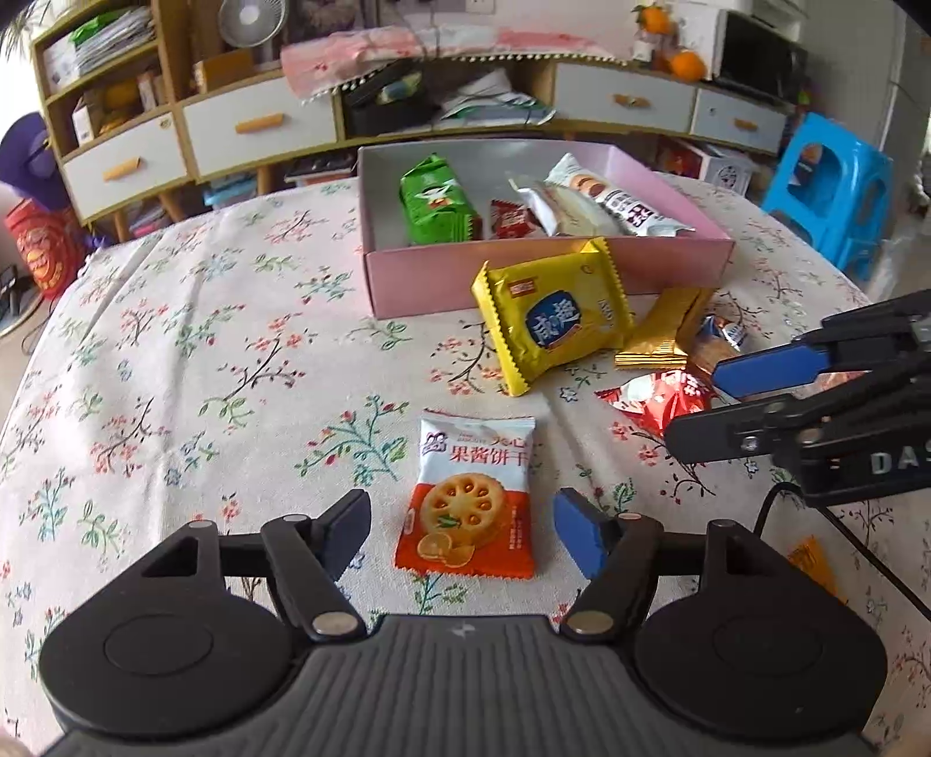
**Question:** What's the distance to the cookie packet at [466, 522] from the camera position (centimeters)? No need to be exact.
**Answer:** Looks like 15 cm.

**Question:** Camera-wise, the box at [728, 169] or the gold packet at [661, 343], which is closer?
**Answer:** That would be the gold packet.

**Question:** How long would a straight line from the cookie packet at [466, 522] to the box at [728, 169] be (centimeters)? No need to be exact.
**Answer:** Approximately 153 cm.

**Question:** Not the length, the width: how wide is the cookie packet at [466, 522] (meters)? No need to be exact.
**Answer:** 0.04 m wide.

